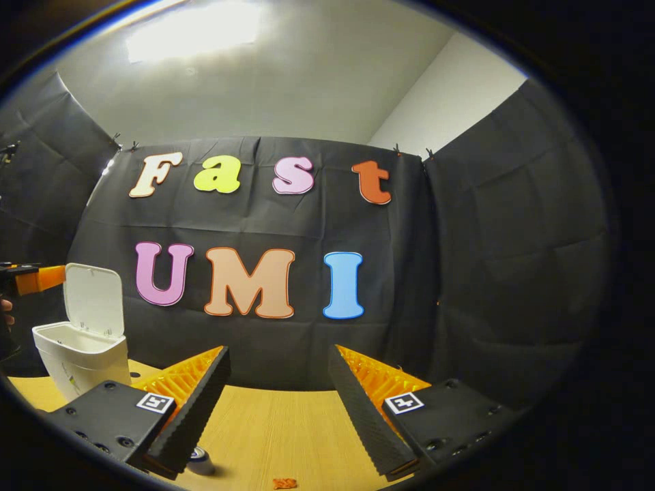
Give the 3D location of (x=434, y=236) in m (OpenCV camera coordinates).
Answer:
(0.553, -0.065, 1.067)

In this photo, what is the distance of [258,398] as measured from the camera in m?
0.595

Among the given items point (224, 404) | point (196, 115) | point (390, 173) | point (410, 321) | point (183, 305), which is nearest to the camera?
point (224, 404)

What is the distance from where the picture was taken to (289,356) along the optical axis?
76.8 centimetres

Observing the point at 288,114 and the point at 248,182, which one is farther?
the point at 288,114

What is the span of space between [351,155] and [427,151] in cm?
56.4

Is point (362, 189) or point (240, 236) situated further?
point (362, 189)

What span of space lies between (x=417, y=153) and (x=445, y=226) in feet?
2.646

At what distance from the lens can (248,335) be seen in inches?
30.11

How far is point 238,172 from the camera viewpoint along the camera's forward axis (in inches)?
37.99

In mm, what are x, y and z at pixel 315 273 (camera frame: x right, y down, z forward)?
(-45, 123, 890)

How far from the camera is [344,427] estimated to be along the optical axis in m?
0.450

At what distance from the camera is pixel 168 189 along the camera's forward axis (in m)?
0.850

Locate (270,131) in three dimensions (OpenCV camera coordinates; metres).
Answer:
(-0.541, -1.432, 2.129)

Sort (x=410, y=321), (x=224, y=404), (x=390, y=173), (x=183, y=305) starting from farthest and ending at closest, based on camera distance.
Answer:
1. (x=390, y=173)
2. (x=410, y=321)
3. (x=183, y=305)
4. (x=224, y=404)

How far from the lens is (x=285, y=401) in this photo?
0.605m

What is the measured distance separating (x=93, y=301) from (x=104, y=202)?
0.740m

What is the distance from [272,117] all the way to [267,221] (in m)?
1.733

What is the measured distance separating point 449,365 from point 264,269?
951 millimetres

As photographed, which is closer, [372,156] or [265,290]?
[265,290]

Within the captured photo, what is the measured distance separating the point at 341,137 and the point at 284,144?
4.988ft

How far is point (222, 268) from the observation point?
0.825 meters

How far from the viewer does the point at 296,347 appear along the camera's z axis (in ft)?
2.574
